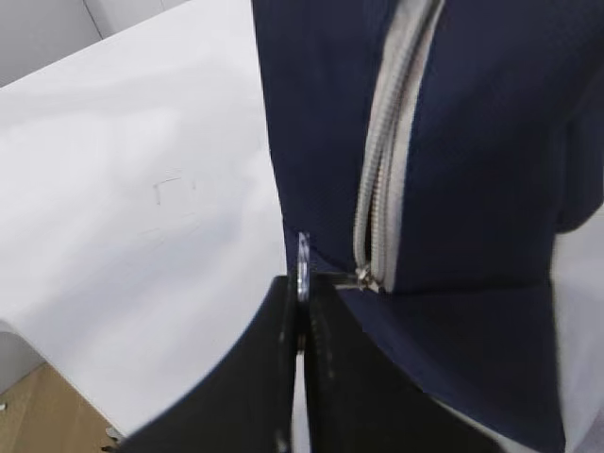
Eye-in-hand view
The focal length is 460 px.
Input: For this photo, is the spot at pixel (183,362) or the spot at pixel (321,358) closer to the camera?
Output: the spot at pixel (321,358)
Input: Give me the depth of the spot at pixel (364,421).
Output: approximately 6.2 cm
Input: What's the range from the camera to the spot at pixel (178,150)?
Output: approximately 44.0 cm
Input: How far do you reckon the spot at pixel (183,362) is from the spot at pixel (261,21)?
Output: approximately 20.2 cm
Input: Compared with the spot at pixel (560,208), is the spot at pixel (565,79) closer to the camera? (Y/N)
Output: Y
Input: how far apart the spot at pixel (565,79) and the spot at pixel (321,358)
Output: approximately 8.3 cm
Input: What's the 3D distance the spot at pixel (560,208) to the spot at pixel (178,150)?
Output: approximately 36.7 cm
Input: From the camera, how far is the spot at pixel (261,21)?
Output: approximately 13.7 cm
